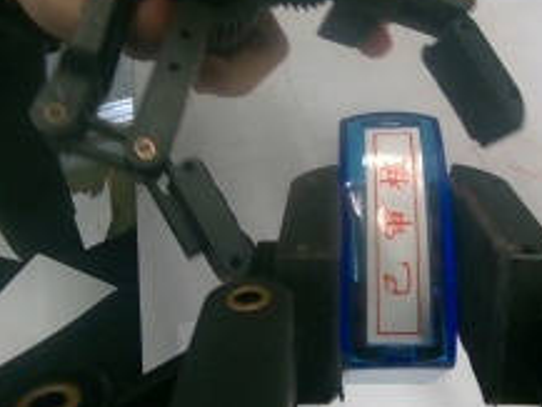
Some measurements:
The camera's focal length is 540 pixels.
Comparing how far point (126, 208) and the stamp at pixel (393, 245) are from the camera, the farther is point (126, 208).
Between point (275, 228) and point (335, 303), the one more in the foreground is point (335, 303).
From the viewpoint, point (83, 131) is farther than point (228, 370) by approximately 85 millimetres.
